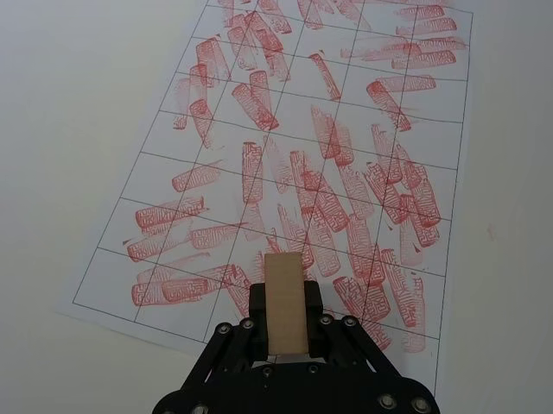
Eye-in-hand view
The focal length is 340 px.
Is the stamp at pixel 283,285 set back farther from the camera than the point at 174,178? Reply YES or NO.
NO

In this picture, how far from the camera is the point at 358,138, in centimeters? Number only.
21.4

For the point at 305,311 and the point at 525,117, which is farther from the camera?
point at 525,117

